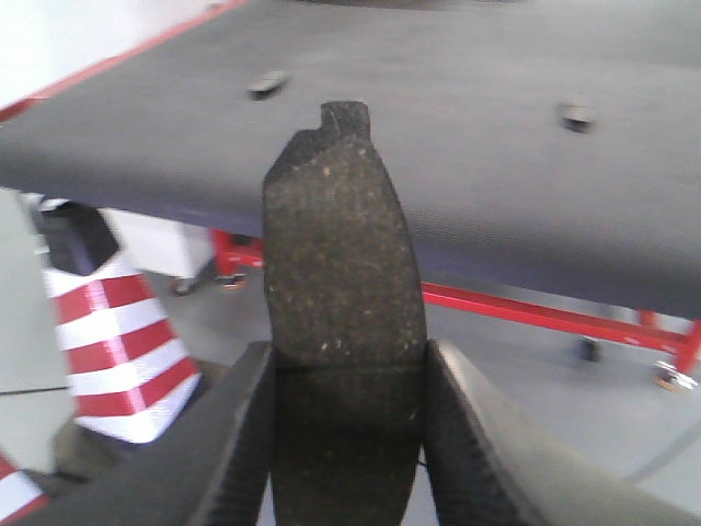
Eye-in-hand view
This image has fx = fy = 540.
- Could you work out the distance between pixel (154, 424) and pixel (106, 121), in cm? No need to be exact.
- Around 71 cm.
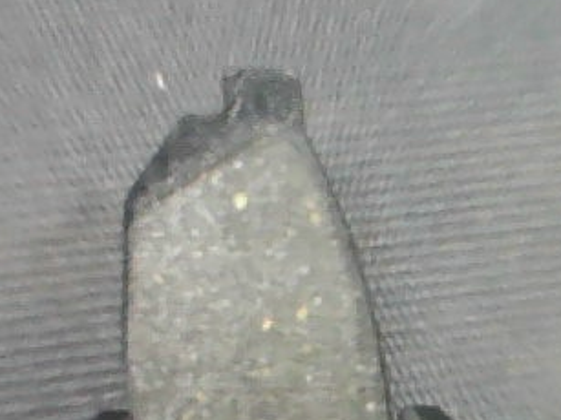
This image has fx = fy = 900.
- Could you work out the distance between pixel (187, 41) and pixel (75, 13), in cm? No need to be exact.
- Around 2 cm.
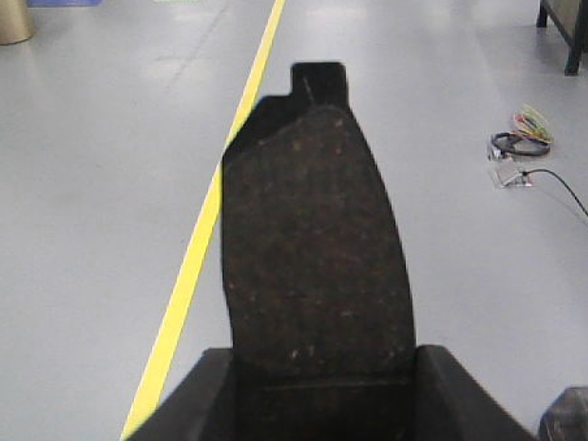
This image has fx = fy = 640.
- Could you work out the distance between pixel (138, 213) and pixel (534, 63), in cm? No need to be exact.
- Around 194 cm.
